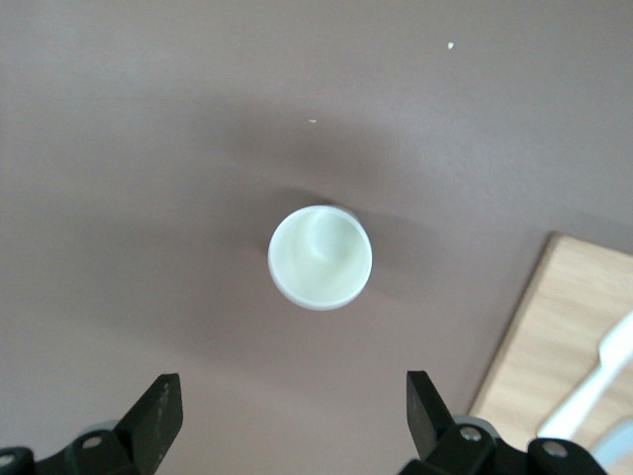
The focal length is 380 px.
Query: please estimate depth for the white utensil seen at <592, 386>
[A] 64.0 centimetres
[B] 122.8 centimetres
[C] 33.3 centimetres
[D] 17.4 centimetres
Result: [C] 33.3 centimetres
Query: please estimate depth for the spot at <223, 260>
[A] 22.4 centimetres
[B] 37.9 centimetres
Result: [B] 37.9 centimetres
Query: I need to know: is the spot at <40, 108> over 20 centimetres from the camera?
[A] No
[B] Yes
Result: [B] Yes
